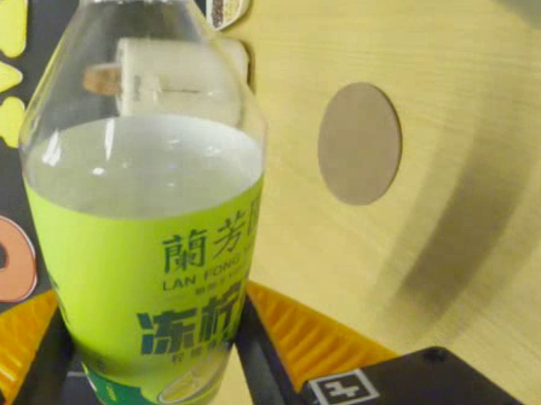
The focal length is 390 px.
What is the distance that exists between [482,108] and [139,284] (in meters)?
0.21

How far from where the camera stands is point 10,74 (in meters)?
0.57

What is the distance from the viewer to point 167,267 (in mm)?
79

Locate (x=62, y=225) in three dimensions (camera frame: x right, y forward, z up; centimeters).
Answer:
(-4.3, 7.4, -0.7)

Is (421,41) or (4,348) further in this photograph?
(421,41)

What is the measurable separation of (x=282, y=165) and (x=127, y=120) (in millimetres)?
406

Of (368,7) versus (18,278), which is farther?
(18,278)

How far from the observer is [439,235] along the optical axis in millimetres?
232

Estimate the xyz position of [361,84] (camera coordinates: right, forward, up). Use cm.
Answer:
(8.1, 31.1, 10.8)

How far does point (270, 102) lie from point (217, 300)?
445 millimetres

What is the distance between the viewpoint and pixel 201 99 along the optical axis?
2.97 inches

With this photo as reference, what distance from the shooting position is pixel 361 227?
317 mm

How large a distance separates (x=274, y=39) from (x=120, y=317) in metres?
0.47

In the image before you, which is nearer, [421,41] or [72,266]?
[72,266]

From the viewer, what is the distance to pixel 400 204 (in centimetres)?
27.2

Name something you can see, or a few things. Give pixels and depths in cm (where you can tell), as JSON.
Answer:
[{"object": "table", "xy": [495, 253]}, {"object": "round brown coaster", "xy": [360, 144], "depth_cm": 31.9}, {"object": "bottle", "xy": [144, 168], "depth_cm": 7.0}]

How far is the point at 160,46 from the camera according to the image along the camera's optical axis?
7.1cm

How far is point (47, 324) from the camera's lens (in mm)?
101
